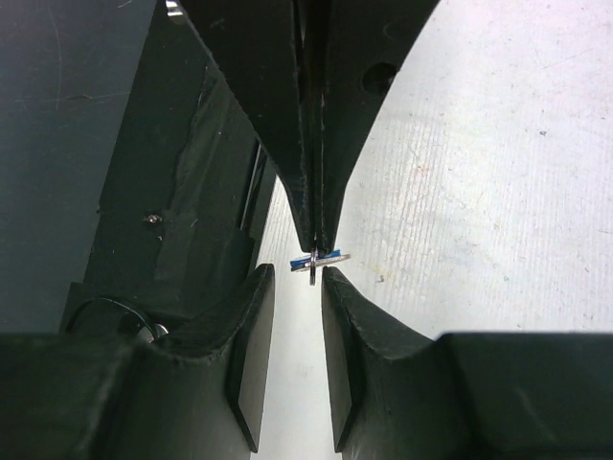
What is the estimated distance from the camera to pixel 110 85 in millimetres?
365

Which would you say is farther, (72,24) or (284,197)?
(72,24)

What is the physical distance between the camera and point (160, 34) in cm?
37.0

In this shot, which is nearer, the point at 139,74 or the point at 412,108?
the point at 412,108

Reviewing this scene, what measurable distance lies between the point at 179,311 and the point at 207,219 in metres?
0.083

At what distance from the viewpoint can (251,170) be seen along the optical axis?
0.343 metres

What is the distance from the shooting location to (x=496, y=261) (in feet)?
1.017

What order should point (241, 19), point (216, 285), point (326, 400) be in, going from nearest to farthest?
point (241, 19), point (326, 400), point (216, 285)

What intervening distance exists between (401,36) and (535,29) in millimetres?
356

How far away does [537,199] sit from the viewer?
1.035ft

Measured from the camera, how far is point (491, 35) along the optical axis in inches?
13.47

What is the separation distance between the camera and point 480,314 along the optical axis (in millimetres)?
304

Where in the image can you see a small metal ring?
[313, 268]

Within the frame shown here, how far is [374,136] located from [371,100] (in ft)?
0.831

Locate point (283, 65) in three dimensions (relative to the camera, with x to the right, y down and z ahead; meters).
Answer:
(-0.005, -0.035, 0.080)

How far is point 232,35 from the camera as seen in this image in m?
0.071

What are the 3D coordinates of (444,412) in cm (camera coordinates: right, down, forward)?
(1.3, 1.7, 3.4)

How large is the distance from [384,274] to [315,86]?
0.804ft
